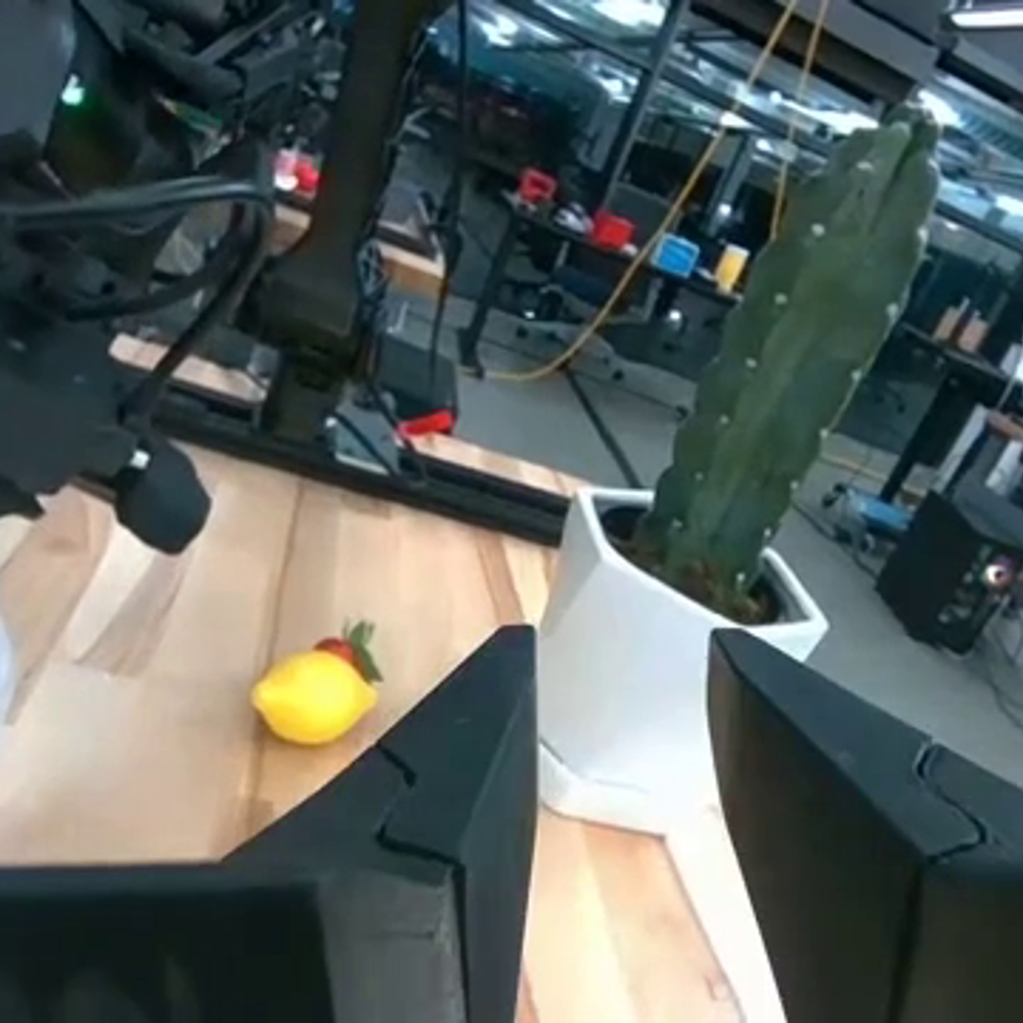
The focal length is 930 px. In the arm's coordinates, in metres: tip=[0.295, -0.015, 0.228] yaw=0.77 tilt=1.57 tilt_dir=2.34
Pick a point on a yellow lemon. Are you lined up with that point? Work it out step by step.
Yellow lemon: at (314, 694)
Going straight down, the gripper lands: below the picture
Offset right in the picture ≈ -0.048 m
Offset up in the picture ≈ 0.276 m
Picture right, in the arm's axes = (cos(yaw), sin(yaw)) = (cos(0.77), sin(0.77)) = (0.718, 0.696)
Picture up, in the arm's axes = (-sin(yaw), cos(yaw)) = (-0.696, 0.718)
Move = offset right · picture right + offset up · picture up = -0.048 · (0.718, 0.696) + 0.276 · (-0.696, 0.718) = (-0.227, 0.165) m
Target = tip + move = (0.295, -0.015) + (-0.227, 0.165) = (0.068, 0.150) m
Distance to move = √((-0.227)² + 0.165²) = 0.281 m
Lined up (within 0.02 m)? 0.281 ≥ 0.02, so no
